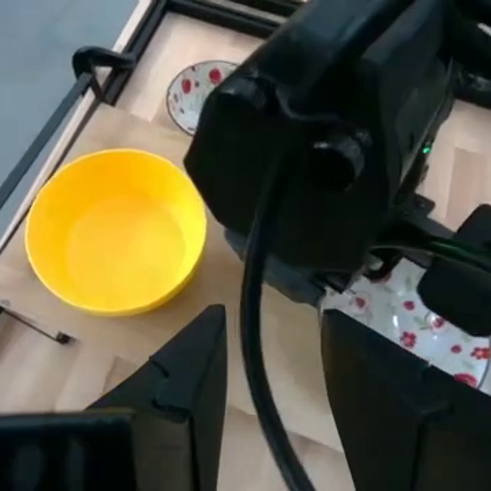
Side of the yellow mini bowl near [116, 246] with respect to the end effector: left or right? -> Left
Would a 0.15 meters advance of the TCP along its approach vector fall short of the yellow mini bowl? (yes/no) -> Yes
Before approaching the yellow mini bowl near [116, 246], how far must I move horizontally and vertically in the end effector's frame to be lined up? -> Left 0.111 meters, down 0.063 meters
